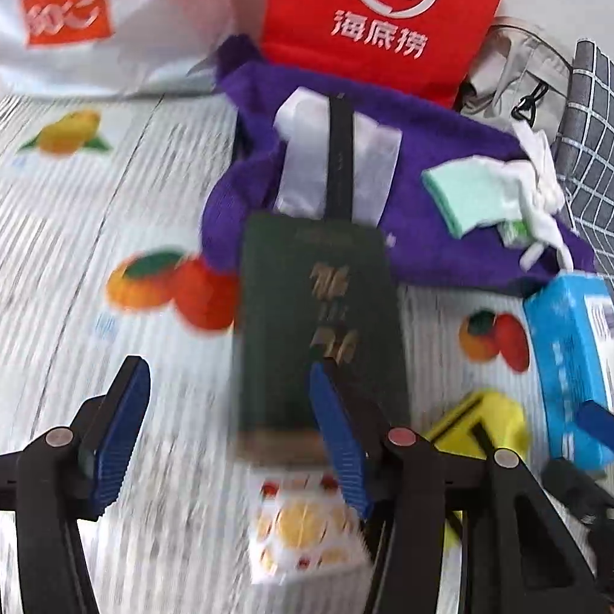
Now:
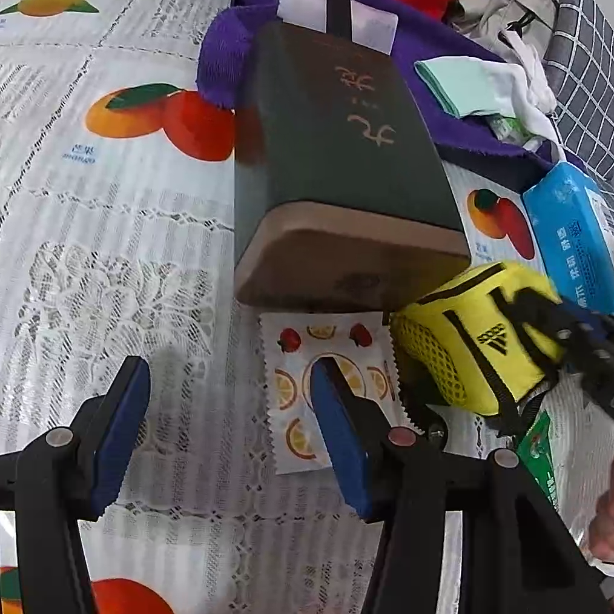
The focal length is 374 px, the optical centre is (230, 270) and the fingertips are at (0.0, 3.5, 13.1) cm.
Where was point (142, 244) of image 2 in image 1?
[156, 416]
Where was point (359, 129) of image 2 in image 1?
[323, 348]
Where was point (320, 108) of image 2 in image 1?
[293, 318]
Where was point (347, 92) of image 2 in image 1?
[319, 303]
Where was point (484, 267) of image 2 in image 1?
[466, 403]
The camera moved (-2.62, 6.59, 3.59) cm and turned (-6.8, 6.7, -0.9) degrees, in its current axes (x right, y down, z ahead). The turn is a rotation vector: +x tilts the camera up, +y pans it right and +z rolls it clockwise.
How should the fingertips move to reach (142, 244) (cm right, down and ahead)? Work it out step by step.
Match in image 1: (156, 416)
Lens distortion: too large to triangulate
Depth by eye ≈ 15.5 cm
Right of the camera = (x - centre x) * depth / focal length = (142 - 230) * 15.5 / 374 = -3.6 cm
Down from the camera = (y - centre y) * depth / focal length = (244 - 270) * 15.5 / 374 = -1.1 cm
Offset = (right, down, depth) - fingertips = (-3.6, -1.1, 15.5) - (0.0, 3.5, 13.1) = (-3.6, -4.6, 2.4) cm
Between the fingers? no
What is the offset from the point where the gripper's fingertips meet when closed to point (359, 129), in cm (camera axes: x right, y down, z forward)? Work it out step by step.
Match in image 1: (323, 348)
Lens distortion: too large to triangulate
Depth by eye ≈ 12.3 cm
Right of the camera ≈ 4.7 cm
Down from the camera ≈ -5.1 cm
Offset = (right, down, depth) - fingertips = (4.7, -5.1, 12.3) - (0.0, 3.5, 13.1) = (4.7, -8.6, -0.8) cm
Between the fingers? no
